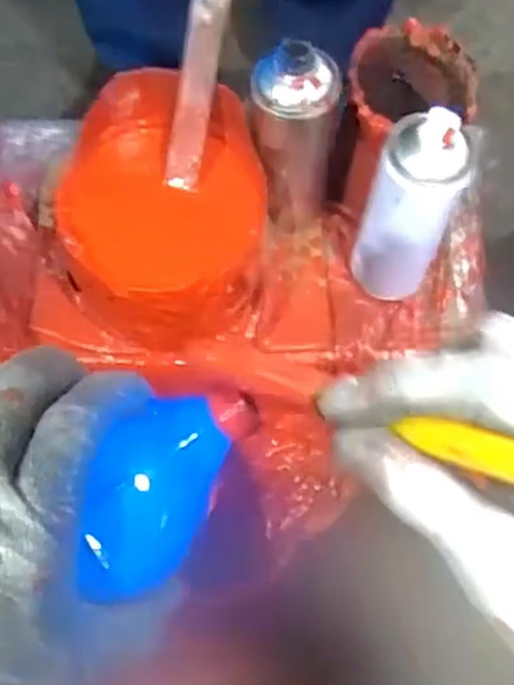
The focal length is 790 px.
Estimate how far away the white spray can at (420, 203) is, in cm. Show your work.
Edges: (452, 111), (365, 292)
Physical size ≈ 15.0 cm
Size in the image = √((452 − 365)² + (292 − 111)²) = 201 px
Depth = focal length × physical size / size in the image = 790 × 15.0 / 201 = 59.0 cm
